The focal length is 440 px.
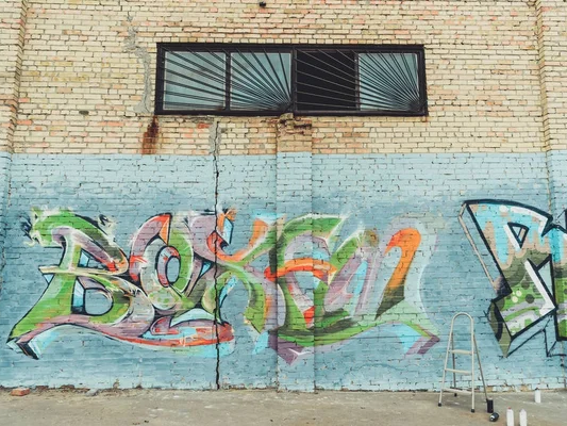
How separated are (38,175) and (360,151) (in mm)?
4102

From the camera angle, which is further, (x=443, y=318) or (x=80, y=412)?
(x=443, y=318)

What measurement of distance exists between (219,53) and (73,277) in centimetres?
344

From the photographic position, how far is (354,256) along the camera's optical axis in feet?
18.3

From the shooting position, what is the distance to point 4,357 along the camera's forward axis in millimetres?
5175

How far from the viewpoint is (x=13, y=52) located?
221 inches

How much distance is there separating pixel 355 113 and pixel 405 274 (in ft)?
7.17

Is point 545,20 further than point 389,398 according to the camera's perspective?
Yes

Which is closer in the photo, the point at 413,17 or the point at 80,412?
the point at 80,412

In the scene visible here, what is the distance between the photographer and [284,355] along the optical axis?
5.28 m

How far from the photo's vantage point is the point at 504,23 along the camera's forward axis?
614cm

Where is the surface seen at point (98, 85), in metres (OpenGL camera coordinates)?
(-2.41, 1.66, -5.74)

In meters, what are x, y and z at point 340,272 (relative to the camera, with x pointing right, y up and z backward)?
(0.72, -0.74, -5.54)

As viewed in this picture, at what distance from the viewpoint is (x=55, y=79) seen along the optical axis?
5723 millimetres

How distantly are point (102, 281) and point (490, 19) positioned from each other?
6.19m

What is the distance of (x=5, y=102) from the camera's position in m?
5.50

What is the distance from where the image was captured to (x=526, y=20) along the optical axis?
6163mm

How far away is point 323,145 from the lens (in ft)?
19.0

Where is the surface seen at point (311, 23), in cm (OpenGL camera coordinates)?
(37, 256, -600)

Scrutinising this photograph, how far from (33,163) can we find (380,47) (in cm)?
480

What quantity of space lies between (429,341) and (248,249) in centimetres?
249
